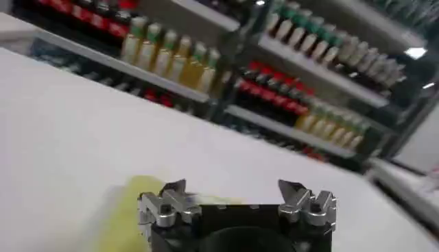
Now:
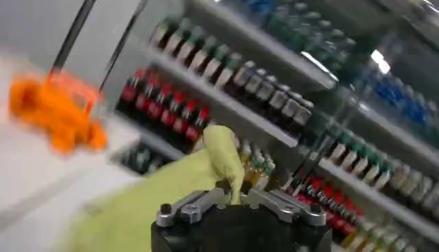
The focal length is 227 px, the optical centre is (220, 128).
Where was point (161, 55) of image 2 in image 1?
out of view
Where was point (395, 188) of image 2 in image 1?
[342, 61]
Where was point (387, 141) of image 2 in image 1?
[337, 16]
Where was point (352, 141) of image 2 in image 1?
[298, 15]
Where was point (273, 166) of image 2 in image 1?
[216, 55]
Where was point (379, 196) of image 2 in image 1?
[327, 71]
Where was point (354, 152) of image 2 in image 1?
[300, 28]
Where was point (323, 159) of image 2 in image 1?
[266, 38]
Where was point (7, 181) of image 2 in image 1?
out of view
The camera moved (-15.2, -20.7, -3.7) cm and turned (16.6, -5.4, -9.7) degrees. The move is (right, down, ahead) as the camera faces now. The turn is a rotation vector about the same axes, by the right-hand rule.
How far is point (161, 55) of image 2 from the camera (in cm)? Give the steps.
Match in image 1: out of view, so can't triangulate
Depth ≈ 106.4 cm
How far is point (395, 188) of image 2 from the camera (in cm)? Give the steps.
Match in image 1: (342, 61)
Lens distortion: small
With the camera's turn undone = (342, 61) rotated by (-16.6, 5.4, 9.7) degrees = (371, 150)
Parallax in y = 150 − 188 = -38 px
Pixels from centre = 150 − 128 = 22 px
Depth = (focal length × move down − pixels from centre × move ahead) / parallax = (227 × (-20.7) − 22 × (-3.7)) / (-38) = (-4698.9 − (-81.4)) / (-38) = -4617.5 / (-38) = 121.5 cm
